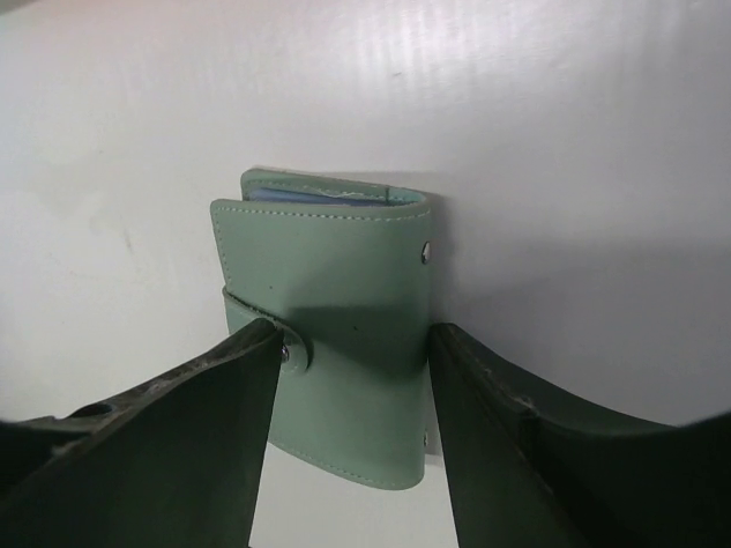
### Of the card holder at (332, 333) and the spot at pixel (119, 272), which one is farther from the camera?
The spot at pixel (119, 272).

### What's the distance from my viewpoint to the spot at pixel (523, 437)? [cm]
About 7 cm.

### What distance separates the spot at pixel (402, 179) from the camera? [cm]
About 14 cm.

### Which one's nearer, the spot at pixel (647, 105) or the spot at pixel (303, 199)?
The spot at pixel (647, 105).

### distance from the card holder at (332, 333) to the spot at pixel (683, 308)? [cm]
About 10 cm.

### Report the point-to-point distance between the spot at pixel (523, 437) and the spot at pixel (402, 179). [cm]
About 9 cm.

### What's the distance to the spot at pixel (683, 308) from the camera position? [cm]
About 12 cm.

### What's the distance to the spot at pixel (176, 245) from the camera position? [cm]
About 20 cm.

